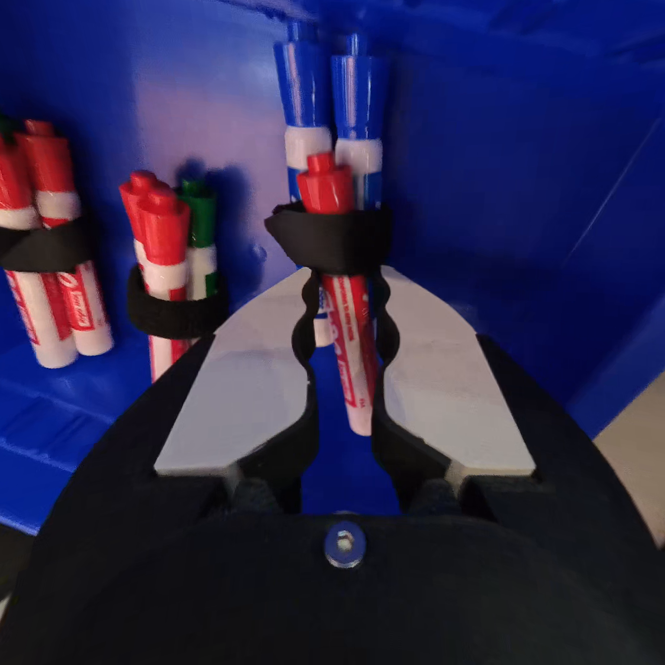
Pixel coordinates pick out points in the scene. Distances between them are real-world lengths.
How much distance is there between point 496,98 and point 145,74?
0.135m

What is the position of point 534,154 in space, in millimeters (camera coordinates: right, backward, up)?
(72, -116, 64)

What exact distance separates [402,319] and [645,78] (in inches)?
3.07

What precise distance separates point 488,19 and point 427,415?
81 mm

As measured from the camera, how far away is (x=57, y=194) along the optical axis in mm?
159

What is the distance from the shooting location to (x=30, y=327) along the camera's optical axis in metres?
0.188

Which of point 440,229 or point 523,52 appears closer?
point 523,52

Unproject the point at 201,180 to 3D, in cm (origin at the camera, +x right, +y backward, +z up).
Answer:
(-5.5, -14.4, 6.5)

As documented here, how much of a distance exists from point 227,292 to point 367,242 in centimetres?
8.8

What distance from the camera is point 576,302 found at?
0.124 m

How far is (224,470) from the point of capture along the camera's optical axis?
6.5 cm

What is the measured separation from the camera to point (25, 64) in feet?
0.470

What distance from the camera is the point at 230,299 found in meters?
0.190

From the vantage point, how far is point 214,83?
5.10 inches

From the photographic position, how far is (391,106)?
0.118 meters

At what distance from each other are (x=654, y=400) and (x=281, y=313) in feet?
0.599

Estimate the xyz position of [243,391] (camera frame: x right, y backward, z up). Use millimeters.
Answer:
(-20, -79, -12)

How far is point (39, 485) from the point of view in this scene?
0.565ft

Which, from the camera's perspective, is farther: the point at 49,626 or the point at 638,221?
the point at 638,221

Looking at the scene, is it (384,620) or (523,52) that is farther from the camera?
(523,52)

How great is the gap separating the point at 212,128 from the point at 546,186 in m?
0.134

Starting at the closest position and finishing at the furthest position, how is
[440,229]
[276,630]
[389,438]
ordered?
1. [276,630]
2. [389,438]
3. [440,229]

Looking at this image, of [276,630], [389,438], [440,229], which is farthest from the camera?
[440,229]
